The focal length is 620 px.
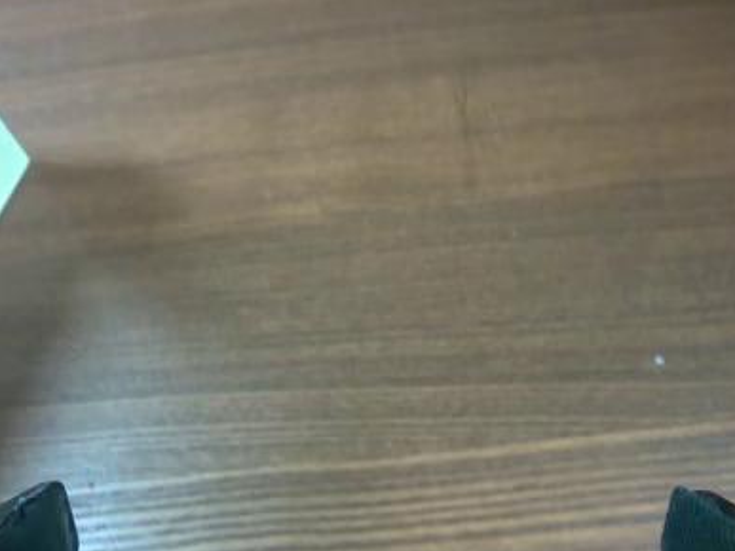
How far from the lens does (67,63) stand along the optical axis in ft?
1.32

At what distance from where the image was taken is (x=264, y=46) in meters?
0.39

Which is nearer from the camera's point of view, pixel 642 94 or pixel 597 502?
pixel 597 502

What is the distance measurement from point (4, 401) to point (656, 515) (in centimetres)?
25.2

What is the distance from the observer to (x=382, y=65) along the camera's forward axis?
14.35 inches

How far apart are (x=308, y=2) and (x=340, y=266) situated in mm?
227

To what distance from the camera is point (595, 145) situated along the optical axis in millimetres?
305

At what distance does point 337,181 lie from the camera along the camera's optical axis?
310mm

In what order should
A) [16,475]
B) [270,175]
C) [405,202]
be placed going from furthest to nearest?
[270,175]
[405,202]
[16,475]

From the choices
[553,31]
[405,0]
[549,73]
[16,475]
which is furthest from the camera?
[405,0]

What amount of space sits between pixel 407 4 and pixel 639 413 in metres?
0.30

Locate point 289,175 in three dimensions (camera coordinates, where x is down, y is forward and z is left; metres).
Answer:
(-0.050, 0.316, 0.039)

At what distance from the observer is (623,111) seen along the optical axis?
31.8 cm

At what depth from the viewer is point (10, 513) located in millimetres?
79

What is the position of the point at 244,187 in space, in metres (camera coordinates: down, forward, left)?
(-0.044, 0.314, 0.062)

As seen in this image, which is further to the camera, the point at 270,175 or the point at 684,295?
the point at 270,175

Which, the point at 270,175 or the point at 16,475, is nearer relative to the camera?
the point at 16,475

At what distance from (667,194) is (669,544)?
224 millimetres

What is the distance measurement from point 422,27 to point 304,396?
0.831 feet

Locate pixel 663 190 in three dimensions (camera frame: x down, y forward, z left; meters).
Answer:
(-0.039, 0.283, -0.138)

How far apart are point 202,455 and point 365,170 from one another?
15.8 centimetres

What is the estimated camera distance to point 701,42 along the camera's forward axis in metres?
0.35

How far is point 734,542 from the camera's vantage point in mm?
76
